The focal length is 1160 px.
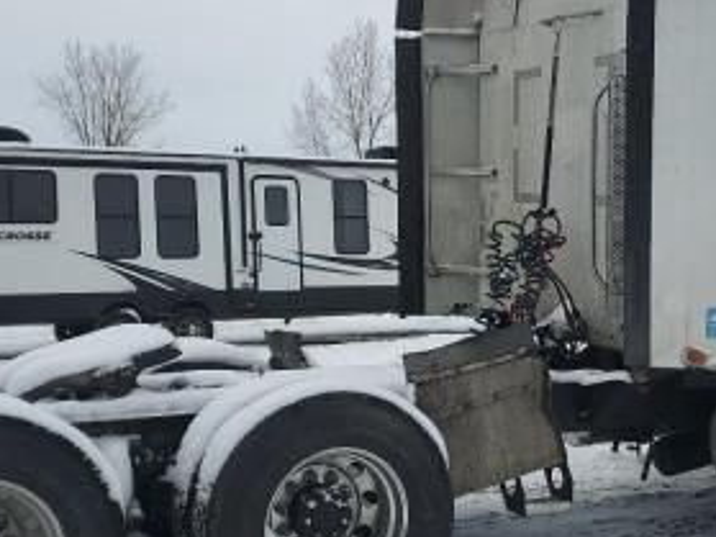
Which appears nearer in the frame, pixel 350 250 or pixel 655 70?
pixel 655 70

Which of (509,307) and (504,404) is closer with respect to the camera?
(504,404)

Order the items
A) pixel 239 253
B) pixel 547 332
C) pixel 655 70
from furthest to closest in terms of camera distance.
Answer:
pixel 239 253, pixel 547 332, pixel 655 70

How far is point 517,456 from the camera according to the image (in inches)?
220

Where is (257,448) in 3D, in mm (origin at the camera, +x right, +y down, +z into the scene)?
(-403, 733, 4778)

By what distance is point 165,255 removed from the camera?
57.3ft

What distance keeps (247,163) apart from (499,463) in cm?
1296

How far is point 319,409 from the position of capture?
490 cm

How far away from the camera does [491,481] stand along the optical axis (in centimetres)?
553

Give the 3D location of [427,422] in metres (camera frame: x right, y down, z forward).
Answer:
(0.31, 0.68, 5.09)

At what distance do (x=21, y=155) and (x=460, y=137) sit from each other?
10.7 meters

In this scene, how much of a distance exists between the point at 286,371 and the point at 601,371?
1.99 meters

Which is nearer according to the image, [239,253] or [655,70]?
[655,70]

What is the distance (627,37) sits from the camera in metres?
5.60

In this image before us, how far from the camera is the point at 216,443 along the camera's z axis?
4.81m

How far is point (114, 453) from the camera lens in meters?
4.96

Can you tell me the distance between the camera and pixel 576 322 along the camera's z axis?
6.54 m

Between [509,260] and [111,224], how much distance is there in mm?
11335

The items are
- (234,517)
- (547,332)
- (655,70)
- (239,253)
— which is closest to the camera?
(234,517)

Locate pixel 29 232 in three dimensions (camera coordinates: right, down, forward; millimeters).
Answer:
(-4488, -479, 16691)

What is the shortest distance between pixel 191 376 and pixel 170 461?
0.39 metres

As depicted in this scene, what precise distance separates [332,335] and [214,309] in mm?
12097

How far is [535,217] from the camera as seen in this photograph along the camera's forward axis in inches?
260
